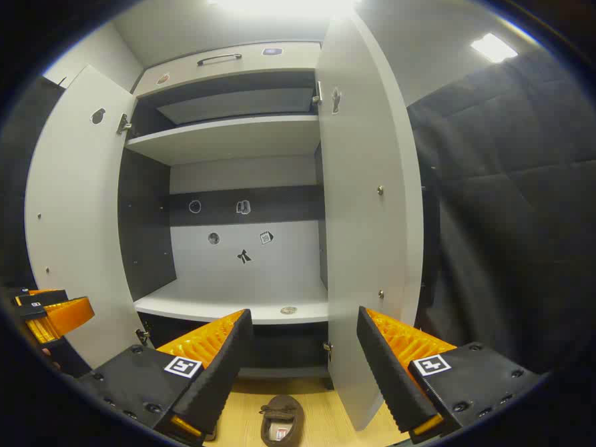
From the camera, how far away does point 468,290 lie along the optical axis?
62.6cm

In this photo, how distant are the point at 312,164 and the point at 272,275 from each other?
0.422 m

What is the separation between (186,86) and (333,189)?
481mm

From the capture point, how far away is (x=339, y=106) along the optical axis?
22.5 cm

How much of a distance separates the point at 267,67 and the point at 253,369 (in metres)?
0.815

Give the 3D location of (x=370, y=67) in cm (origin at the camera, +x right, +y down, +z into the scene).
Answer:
(5.8, -14.5, 12.1)

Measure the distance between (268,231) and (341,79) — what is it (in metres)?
0.527

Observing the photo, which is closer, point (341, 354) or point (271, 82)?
point (341, 354)

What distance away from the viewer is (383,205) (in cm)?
14.6

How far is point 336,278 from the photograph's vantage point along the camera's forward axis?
0.306m

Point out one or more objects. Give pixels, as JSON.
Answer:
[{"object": "floor", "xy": [336, 414]}]

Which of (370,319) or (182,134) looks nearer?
(370,319)

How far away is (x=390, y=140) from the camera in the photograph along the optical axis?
4.83 inches

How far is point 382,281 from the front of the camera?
0.151 meters

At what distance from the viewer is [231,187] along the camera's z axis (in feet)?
2.110

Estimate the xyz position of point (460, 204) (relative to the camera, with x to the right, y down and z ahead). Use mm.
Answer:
(681, -90, 696)

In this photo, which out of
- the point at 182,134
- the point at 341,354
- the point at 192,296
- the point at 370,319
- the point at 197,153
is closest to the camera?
the point at 370,319

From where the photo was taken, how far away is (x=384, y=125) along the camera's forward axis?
0.125 metres
